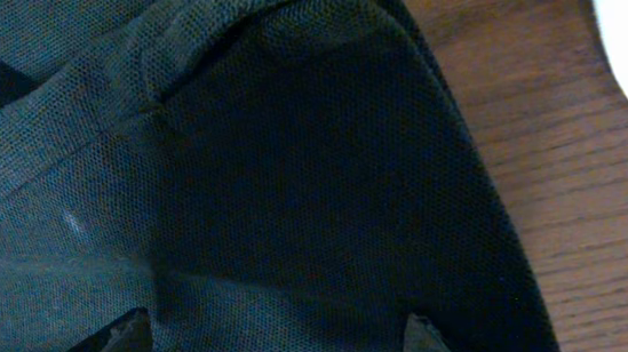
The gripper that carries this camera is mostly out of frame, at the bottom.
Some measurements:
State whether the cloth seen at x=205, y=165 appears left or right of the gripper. Hmm, left.
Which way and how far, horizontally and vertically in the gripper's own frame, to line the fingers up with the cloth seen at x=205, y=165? It's 1.9 cm left and 4.1 cm up.
